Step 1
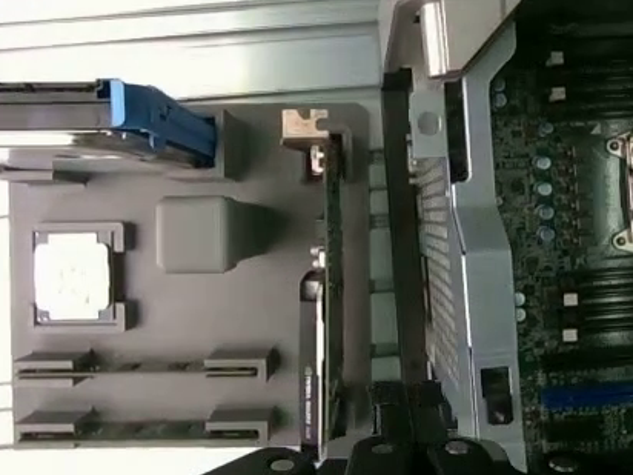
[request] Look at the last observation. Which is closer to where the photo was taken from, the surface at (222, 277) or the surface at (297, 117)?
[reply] the surface at (297, 117)
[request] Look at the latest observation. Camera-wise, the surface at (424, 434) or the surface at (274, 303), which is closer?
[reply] the surface at (424, 434)
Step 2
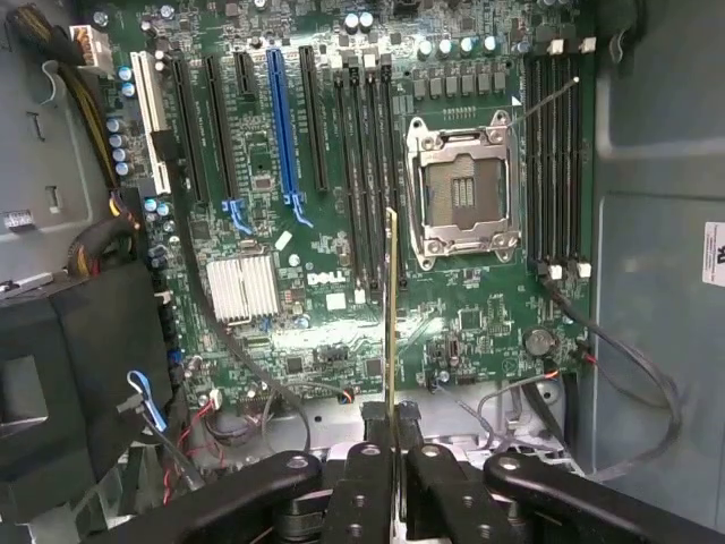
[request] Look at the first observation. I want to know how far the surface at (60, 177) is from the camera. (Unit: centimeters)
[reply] roughly 34.9 cm
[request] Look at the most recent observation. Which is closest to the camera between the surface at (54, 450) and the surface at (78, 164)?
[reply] the surface at (54, 450)
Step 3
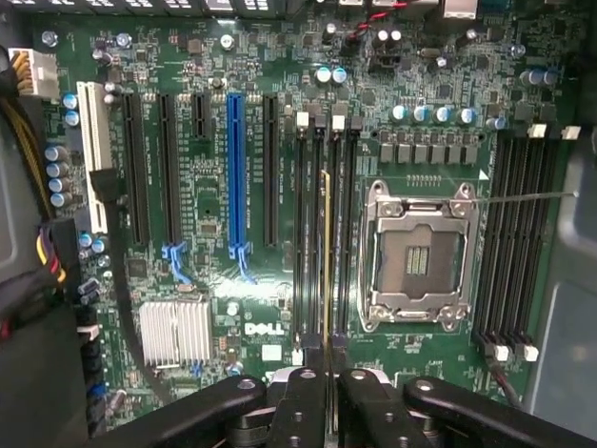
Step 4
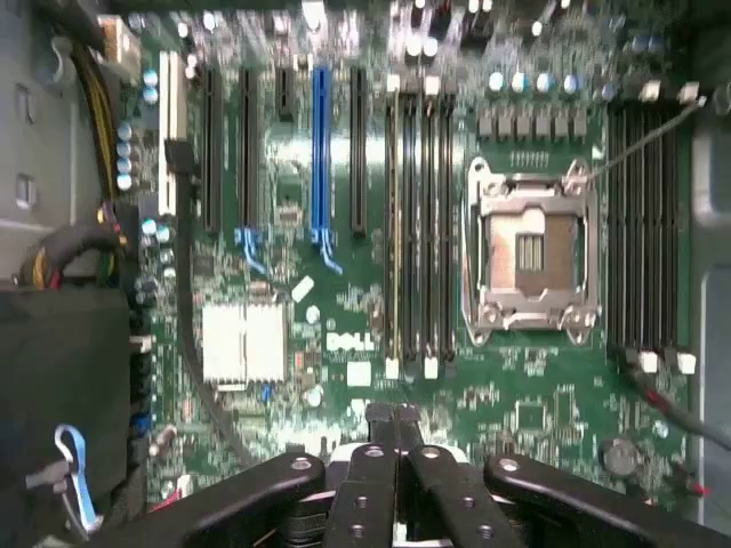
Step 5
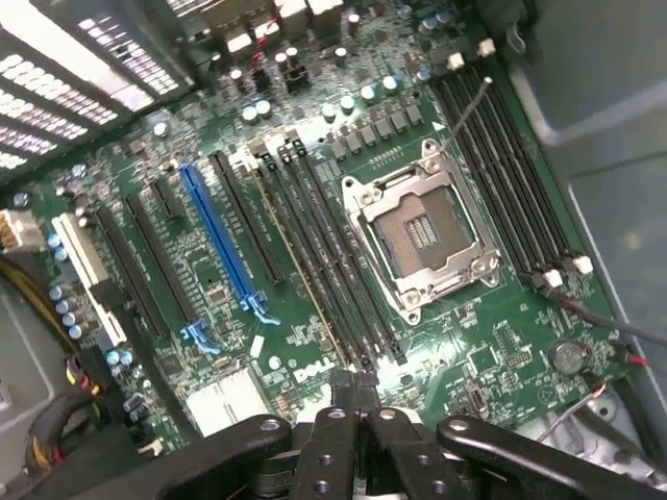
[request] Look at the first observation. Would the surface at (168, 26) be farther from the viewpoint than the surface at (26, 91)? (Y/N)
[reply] Y
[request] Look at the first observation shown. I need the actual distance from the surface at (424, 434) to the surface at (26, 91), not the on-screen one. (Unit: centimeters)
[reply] roughly 18.9 cm
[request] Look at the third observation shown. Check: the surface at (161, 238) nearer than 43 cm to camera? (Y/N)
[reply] Y
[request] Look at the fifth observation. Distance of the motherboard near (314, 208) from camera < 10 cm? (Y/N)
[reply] N
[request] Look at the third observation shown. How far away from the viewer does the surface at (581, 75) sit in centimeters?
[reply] roughly 22.5 cm
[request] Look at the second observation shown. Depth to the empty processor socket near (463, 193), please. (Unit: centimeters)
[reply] roughly 30.6 cm
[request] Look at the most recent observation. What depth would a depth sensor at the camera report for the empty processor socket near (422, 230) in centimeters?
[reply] roughly 26.0 cm
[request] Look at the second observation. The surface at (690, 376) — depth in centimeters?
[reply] roughly 23.4 cm
